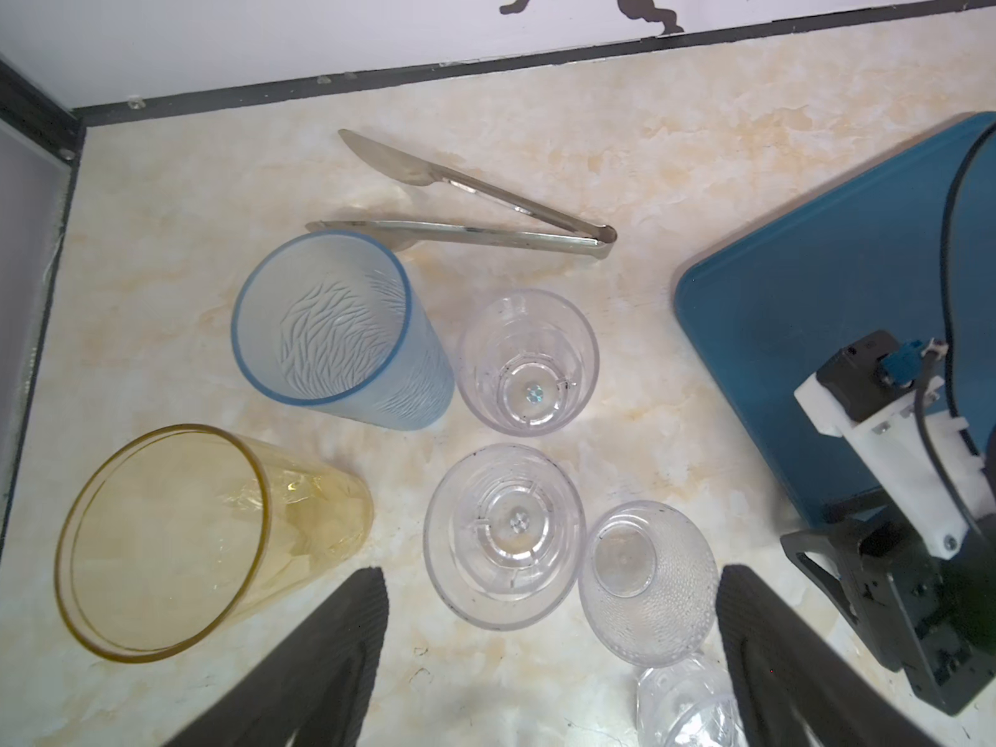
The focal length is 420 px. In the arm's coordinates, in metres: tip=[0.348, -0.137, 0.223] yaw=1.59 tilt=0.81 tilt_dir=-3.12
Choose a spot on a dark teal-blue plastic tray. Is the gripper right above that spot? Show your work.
Dark teal-blue plastic tray: pixel (833, 273)
Going straight down, the gripper lands at: (547, 542)
Offset right in the image ≈ 0.238 m
Offset up in the image ≈ 0.191 m
Image right, in the arm's axes = (cos(yaw), sin(yaw)) = (cos(1.59), sin(1.59)) = (-0.019, 1.000)
Image up, in the arm's axes = (-sin(yaw), cos(yaw)) = (-1.000, -0.019)
Move = offset right * image right + offset up * image up = 0.238 * (-0.019, 1.000) + 0.191 * (-1.000, -0.019) = (-0.196, 0.234) m
New position = tip + move = (0.348, -0.137) + (-0.196, 0.234) = (0.152, 0.097) m
Distance to move = sqrt((-0.196)^2 + 0.234^2) = 0.305 m
Lined up (within 0.02 m)? 0.305 >= 0.02, so no
